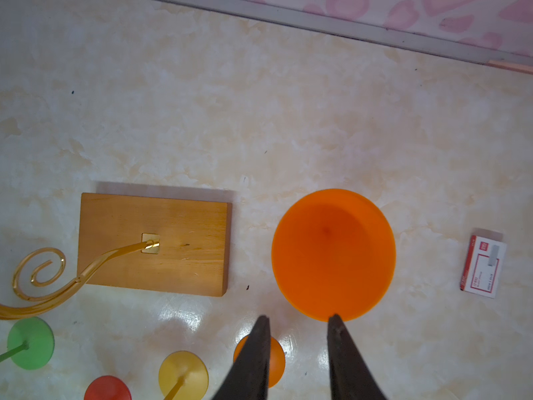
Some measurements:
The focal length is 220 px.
From the image, estimate how long the red-and-white box at (486, 254) really is. (in centimeters) Answer: 6.9 centimeters
So how far away from us is the red-and-white box at (486, 254) in this picture in centimeters? Answer: 29.2 centimeters
